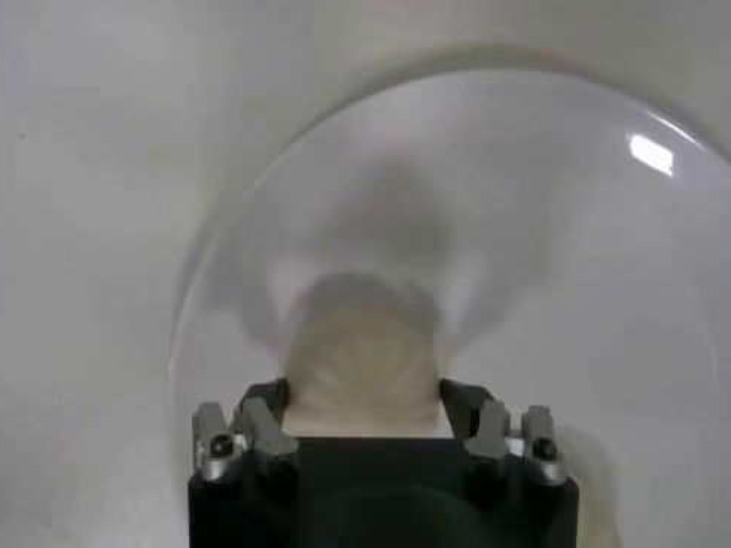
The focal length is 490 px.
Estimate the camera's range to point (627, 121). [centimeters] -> 23.7 centimeters
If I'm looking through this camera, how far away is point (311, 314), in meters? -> 0.243 meters
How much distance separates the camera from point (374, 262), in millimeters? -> 245 millimeters
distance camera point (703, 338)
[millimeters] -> 260 millimeters
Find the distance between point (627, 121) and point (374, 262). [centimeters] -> 13.8 centimeters
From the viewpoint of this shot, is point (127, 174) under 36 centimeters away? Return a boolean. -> true
